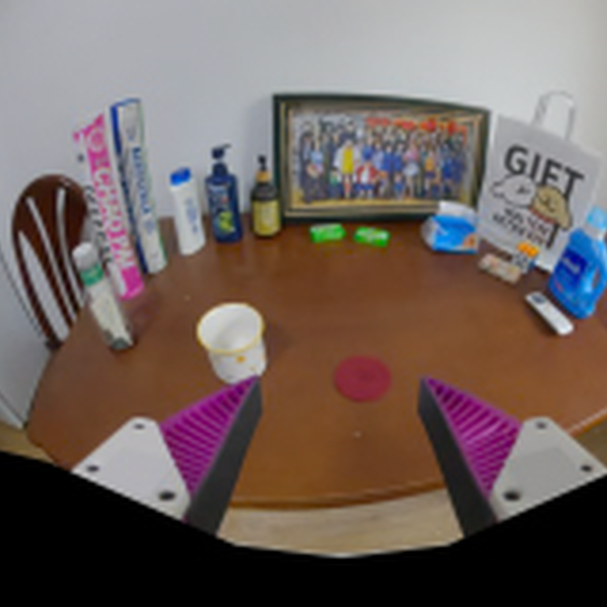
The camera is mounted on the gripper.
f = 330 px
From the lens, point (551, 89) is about 0.664 m away.
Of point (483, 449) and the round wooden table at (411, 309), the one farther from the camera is the round wooden table at (411, 309).
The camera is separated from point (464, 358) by 0.517 m.
